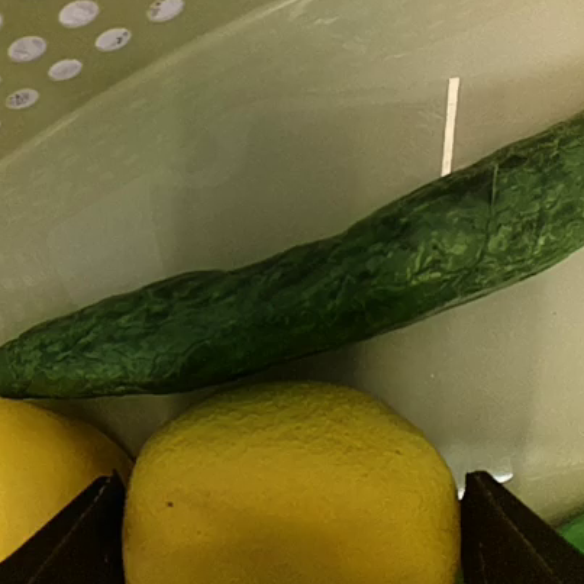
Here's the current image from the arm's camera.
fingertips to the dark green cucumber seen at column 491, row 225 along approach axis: 21 mm
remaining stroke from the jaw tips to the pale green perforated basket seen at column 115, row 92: 72 mm
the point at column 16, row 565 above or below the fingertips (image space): below
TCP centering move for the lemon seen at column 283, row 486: 2 mm left, then 22 mm up
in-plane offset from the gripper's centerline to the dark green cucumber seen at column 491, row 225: 39 mm right, then 54 mm up
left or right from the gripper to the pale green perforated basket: left
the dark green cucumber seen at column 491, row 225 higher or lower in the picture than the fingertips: higher
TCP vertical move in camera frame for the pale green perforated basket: up
